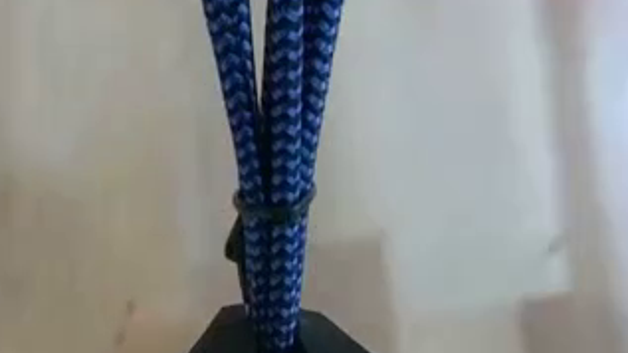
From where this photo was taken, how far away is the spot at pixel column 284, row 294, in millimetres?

90 millimetres

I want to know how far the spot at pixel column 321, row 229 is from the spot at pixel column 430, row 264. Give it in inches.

1.0 inches

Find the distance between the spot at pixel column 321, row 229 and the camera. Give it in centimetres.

13.8 centimetres

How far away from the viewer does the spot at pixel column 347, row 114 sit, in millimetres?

141 millimetres

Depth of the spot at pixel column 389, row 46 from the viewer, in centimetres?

14.4 centimetres

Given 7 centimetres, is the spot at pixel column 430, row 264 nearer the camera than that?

No

